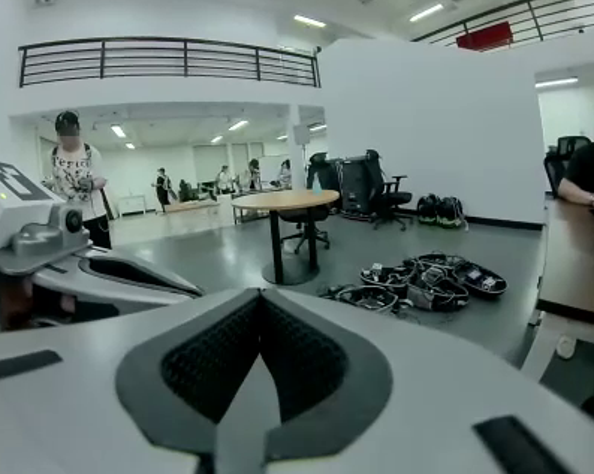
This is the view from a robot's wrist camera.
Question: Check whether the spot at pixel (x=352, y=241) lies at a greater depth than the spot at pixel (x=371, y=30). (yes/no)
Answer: No.

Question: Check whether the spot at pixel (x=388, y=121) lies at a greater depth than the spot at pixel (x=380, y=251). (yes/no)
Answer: Yes.

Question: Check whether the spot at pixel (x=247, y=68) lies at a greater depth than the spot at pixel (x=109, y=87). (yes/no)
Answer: Yes.

